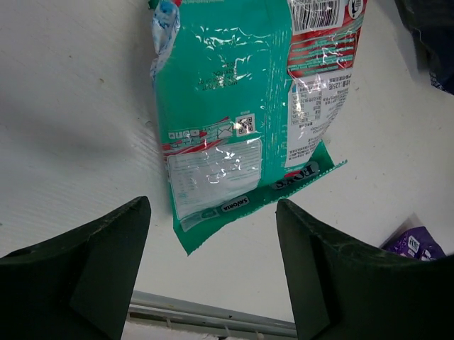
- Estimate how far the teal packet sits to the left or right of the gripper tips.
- 1.8 centimeters to the right
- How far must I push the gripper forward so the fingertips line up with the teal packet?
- about 4.2 centimeters
